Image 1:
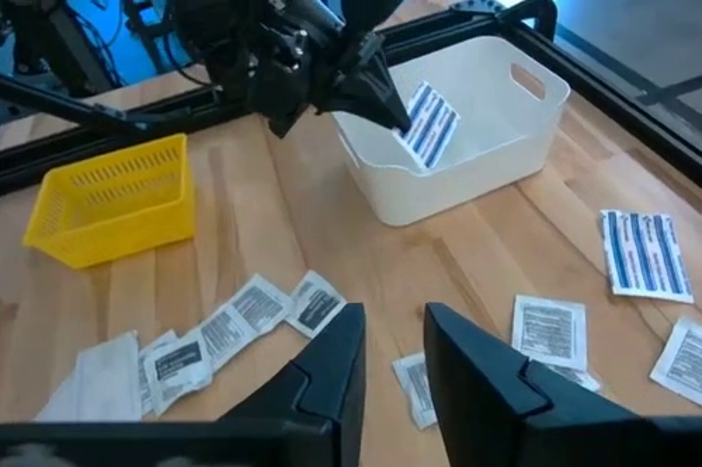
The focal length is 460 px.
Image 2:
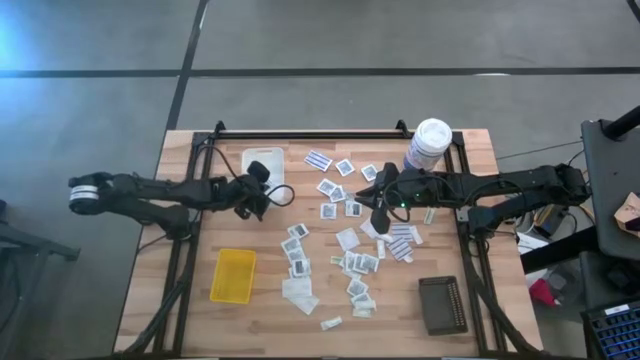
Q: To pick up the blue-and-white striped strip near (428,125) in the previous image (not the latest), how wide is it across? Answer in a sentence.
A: The blue-and-white striped strip near (428,125) in the previous image (not the latest) has a width of 3.9 cm.
